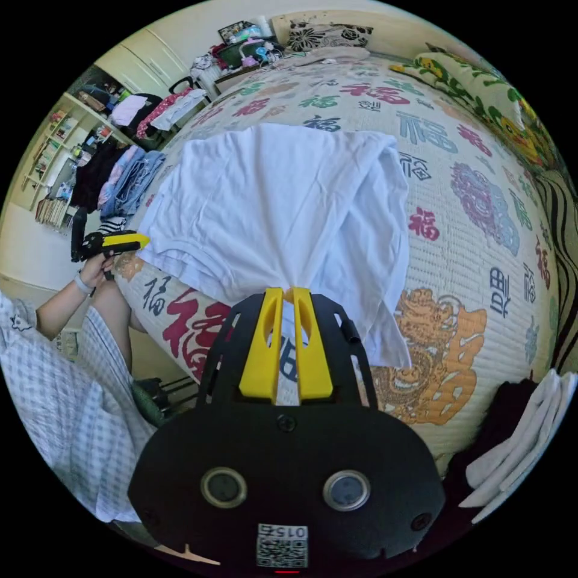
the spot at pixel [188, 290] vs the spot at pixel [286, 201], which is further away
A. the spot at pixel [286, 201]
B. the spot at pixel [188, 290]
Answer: B
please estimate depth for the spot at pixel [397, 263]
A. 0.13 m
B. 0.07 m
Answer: A
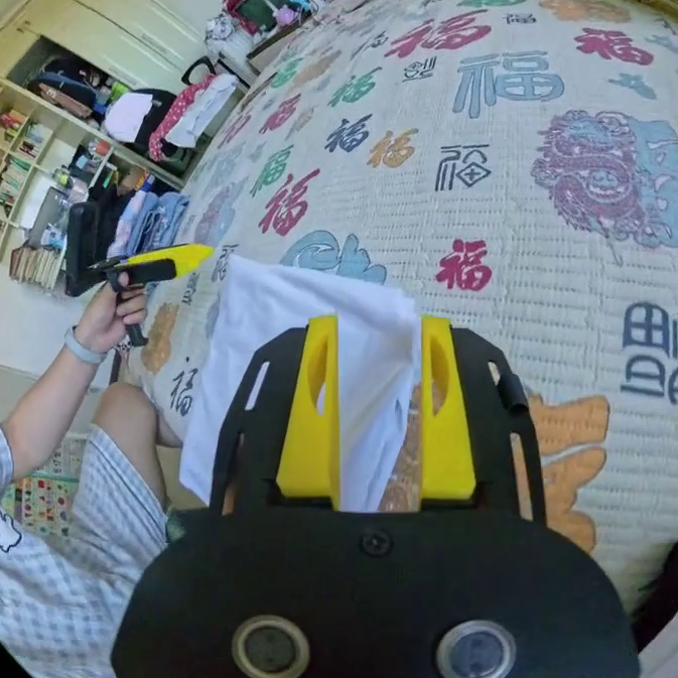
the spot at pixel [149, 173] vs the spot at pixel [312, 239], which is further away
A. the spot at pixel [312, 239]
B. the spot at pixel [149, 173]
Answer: B
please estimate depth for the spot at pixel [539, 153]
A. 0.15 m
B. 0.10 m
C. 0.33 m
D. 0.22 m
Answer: A
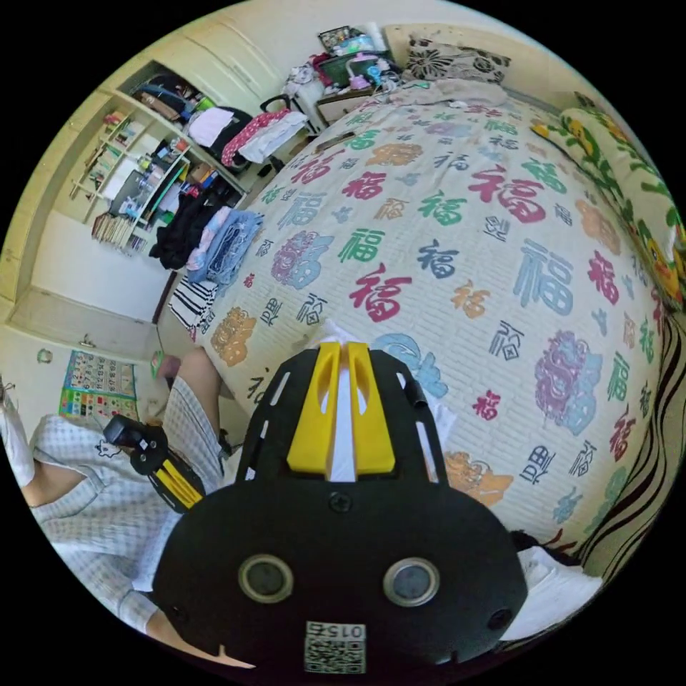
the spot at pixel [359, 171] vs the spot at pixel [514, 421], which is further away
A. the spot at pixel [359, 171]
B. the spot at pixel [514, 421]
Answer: A
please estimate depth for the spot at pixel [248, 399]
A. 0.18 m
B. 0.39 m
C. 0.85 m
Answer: B
